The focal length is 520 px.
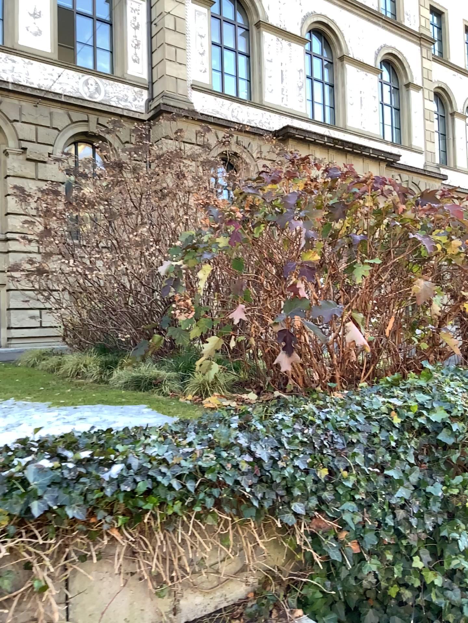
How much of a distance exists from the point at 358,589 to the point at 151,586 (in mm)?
845

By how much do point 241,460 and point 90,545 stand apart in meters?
0.58

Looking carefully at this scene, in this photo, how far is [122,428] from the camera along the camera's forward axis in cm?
222

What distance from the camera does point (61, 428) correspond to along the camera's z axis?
7.45 feet

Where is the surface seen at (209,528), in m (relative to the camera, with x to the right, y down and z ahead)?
(-0.08, 0.78, 1.81)

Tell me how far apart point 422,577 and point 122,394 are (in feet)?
9.98

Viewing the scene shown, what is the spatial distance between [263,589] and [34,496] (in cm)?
96

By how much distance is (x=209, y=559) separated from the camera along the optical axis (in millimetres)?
1827

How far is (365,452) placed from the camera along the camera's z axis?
2.19 m

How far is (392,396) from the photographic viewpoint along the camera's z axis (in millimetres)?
2625

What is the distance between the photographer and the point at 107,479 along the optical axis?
1.62m

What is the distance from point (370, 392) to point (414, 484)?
0.59m

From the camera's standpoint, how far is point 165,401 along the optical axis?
4109 millimetres

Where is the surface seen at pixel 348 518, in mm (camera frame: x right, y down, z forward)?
(443, 820, 1982)

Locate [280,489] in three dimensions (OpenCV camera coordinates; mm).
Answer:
(177, 691, 1936)

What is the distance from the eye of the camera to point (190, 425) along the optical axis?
7.32 ft

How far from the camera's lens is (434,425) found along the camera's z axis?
2500 millimetres
